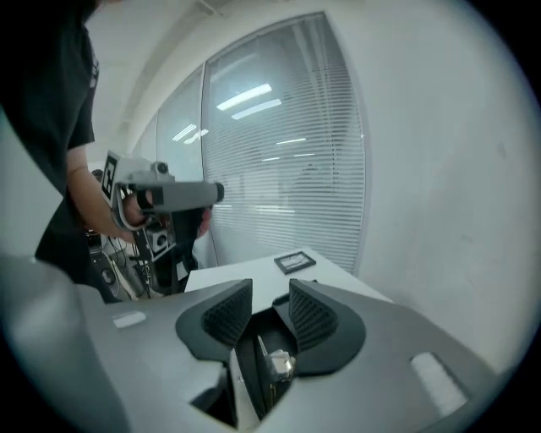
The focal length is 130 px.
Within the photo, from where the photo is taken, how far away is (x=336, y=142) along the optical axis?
52.8 centimetres

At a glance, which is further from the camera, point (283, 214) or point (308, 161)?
point (283, 214)

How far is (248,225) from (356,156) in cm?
75.0

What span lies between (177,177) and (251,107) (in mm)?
1000

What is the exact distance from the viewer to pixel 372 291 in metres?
0.322

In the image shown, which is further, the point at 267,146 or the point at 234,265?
the point at 267,146

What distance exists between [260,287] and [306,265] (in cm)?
21.3

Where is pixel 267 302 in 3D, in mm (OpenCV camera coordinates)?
(-11, 265, 345)

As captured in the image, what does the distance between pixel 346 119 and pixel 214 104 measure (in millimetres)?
912

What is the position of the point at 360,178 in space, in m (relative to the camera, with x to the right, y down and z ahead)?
(0.425, -0.173, 0.524)

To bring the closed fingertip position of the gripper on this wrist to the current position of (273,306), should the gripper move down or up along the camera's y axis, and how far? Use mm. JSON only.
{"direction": "down", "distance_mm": 158}

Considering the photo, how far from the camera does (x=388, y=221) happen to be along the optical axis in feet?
1.605

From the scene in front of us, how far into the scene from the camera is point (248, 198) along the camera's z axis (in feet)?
2.669

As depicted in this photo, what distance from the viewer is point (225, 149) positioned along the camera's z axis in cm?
79.3

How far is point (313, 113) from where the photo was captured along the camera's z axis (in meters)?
0.528

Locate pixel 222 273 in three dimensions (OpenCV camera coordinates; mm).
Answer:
(-201, 243, 487)

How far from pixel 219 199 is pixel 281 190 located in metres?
0.602

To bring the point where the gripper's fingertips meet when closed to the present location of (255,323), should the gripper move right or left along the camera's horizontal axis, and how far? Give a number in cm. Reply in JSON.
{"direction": "left", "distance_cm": 3.0}

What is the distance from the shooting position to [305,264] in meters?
0.510

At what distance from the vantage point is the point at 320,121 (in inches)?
20.70

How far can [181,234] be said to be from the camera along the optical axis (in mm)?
153

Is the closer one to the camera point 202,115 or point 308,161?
point 308,161

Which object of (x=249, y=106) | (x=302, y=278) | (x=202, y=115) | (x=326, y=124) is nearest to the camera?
(x=302, y=278)

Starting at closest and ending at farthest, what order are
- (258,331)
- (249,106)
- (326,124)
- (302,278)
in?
(258,331), (302,278), (326,124), (249,106)

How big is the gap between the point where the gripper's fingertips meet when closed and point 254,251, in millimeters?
838

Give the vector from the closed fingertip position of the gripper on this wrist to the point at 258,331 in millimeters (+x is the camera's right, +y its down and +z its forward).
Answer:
(-26, 242, 153)

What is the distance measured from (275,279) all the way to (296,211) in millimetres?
385
